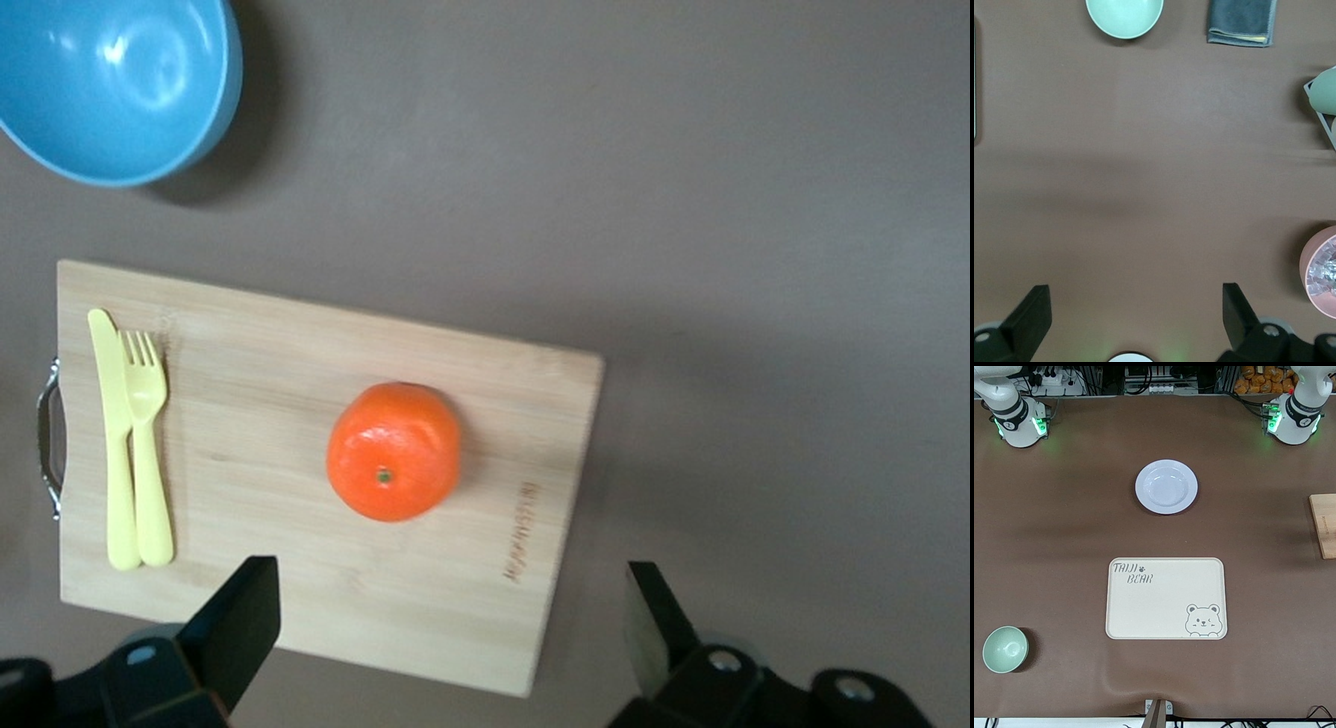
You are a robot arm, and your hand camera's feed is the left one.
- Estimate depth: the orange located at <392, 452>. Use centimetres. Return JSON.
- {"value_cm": 30.3}
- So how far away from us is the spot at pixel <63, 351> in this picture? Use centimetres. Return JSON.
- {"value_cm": 36.2}
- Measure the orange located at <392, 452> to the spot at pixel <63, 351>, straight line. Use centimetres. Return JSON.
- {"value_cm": 23.0}
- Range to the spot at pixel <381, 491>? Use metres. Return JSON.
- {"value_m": 0.307}
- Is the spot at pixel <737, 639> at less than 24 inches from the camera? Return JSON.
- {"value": true}
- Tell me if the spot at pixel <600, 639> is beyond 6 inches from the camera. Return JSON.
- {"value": true}
